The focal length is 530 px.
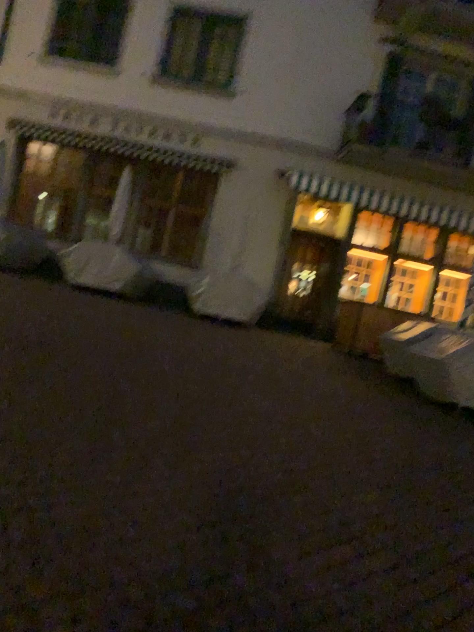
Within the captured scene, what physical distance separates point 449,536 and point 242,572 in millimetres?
1329

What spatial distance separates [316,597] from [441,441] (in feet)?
8.61

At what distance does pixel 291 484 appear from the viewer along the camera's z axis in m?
3.13

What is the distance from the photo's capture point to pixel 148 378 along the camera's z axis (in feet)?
13.7

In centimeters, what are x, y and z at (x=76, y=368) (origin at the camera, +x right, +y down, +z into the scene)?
(-118, 44, 390)

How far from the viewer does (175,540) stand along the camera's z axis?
226 cm

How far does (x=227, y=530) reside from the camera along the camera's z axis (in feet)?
7.97

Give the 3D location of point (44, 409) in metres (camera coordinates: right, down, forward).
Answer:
(-1.15, 0.61, 3.16)

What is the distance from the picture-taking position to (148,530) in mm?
2285

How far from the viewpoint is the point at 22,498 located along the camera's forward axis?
7.43 feet

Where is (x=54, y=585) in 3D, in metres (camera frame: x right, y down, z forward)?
(-0.63, 0.96, 1.83)

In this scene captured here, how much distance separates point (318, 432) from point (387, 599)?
5.82 feet

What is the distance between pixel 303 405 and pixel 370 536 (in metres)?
1.82

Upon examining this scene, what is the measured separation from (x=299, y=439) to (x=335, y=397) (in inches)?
49.1

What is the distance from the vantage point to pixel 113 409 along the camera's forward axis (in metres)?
3.44

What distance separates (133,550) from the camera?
7.01 feet

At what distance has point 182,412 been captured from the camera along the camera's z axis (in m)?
3.82
